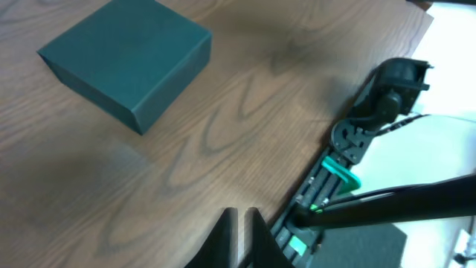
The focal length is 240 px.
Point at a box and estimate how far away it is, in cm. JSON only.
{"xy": [128, 58], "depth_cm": 37.2}
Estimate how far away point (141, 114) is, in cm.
36.2
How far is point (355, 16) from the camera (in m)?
0.669
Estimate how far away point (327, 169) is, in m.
0.435
